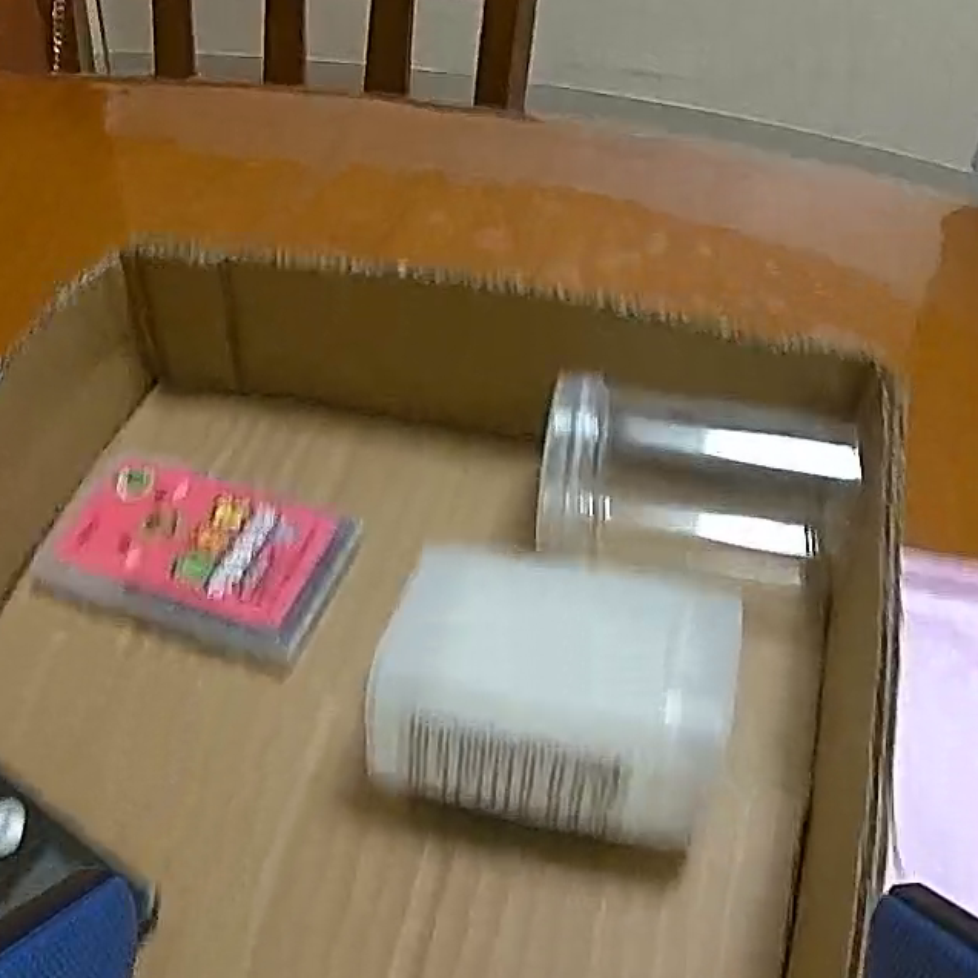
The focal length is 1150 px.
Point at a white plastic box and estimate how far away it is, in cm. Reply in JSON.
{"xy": [558, 694], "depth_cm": 25.5}
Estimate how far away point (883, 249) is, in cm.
48.9
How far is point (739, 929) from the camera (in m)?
0.27
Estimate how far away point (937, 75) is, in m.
1.79
